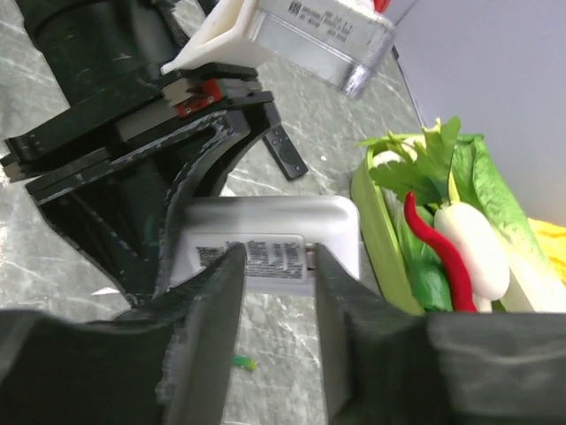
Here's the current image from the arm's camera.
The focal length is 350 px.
Query: Does the surface at [286, 345] appear deeper in the image than the surface at [136, 246]? True or false?
Result: True.
Query: Pick the farther one: the surface at [109, 81] or the surface at [496, 219].
Result: The surface at [496, 219].
Query: From the camera, how far is the surface at [409, 215] (inches)?
Result: 14.1 inches.
Query: Quick one: the surface at [57, 48] or the surface at [500, 189], which is farther out from the camera?
Result: The surface at [500, 189].
Query: Estimate, in the real 3D scene, the distance from the surface at [500, 189] to the surface at [136, 246]. In inches, please.
Result: 18.1 inches.
